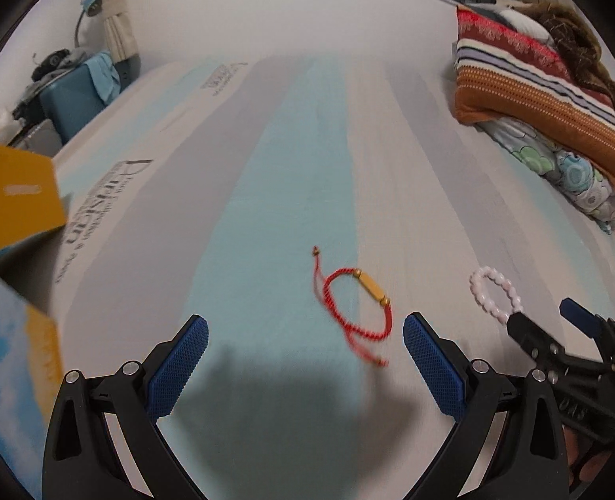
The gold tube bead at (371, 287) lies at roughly 203 mm from the camera.
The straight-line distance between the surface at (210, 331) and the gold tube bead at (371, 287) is 139 mm.
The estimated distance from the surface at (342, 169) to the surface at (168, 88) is 683 mm.
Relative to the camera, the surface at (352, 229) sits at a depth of 251 mm.
